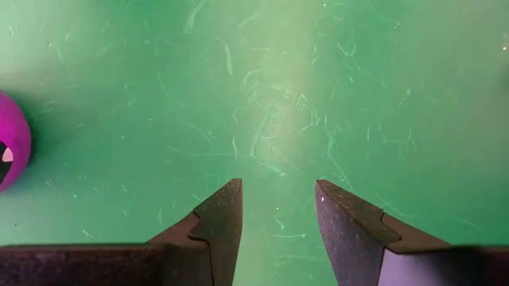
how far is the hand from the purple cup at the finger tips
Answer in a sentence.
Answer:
Distance from the claw tips to the purple cup is estimated at 24.7 centimeters.
